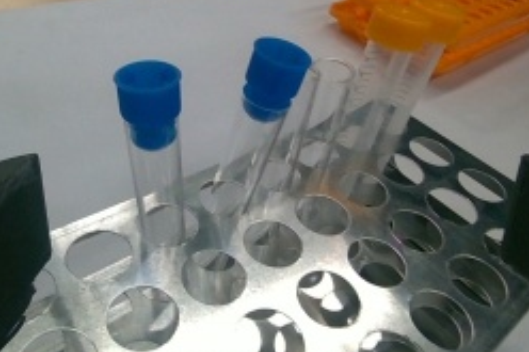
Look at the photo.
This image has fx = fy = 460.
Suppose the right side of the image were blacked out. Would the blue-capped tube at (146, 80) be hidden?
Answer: No
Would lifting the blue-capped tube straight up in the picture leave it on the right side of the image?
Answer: No
